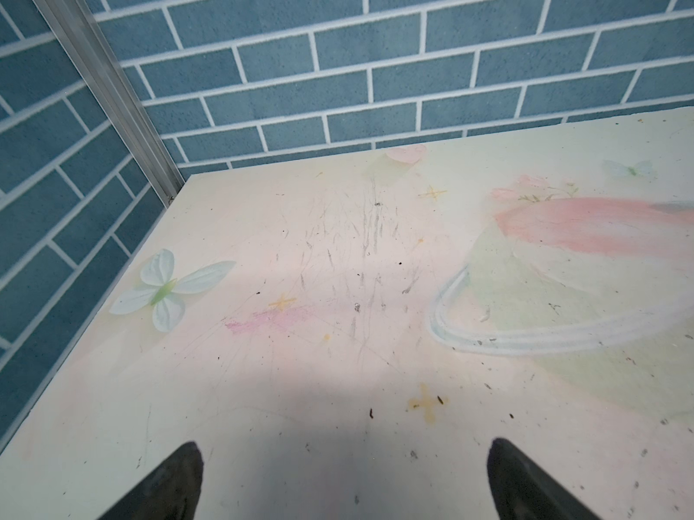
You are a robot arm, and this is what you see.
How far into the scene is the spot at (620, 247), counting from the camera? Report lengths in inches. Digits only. 9.5
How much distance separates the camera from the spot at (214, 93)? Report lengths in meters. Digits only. 0.388
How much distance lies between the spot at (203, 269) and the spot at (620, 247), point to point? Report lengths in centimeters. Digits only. 37.2
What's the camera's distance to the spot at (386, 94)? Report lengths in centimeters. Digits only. 38.5
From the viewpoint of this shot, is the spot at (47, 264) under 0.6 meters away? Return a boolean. true
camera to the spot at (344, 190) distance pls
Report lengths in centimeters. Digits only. 35.6
